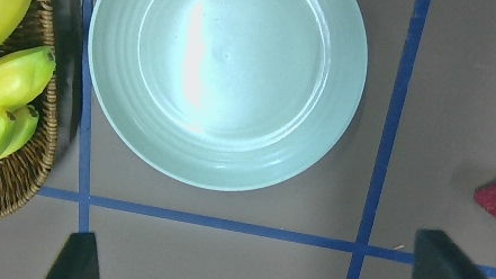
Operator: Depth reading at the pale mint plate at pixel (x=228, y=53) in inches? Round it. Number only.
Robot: 15
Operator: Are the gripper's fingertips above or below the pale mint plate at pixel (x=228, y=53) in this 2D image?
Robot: below
